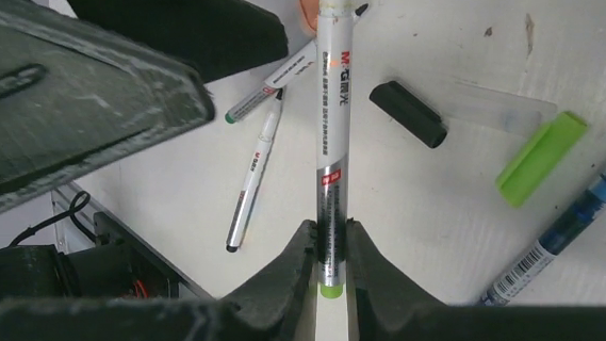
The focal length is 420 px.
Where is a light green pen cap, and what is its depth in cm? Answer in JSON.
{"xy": [544, 150], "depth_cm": 15.6}
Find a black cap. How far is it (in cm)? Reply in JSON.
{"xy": [391, 97], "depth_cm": 19.7}
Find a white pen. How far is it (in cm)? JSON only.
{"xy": [248, 193], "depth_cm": 29.0}
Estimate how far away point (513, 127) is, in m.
0.17
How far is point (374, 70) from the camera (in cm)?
21.2
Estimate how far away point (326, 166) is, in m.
0.13
